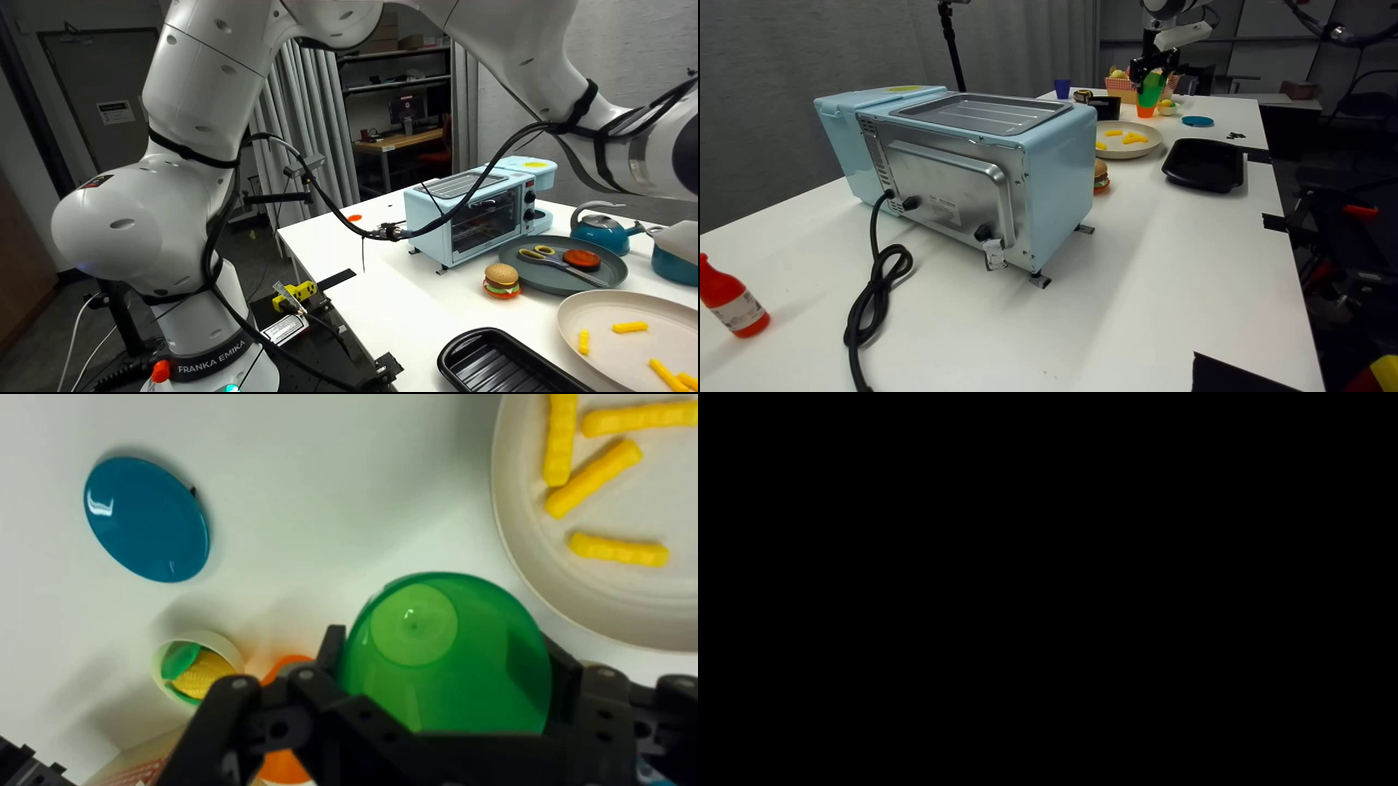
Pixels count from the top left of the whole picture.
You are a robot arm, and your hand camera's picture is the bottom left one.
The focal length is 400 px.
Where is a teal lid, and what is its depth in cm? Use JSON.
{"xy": [147, 519], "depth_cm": 29.9}
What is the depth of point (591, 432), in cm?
21.4
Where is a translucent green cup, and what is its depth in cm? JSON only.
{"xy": [453, 655], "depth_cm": 16.4}
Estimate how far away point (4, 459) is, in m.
0.30
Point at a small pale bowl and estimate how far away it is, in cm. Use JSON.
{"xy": [221, 641], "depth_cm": 33.0}
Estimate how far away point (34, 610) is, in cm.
38.0
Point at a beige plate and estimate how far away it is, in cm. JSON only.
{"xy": [524, 530], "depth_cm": 24.9}
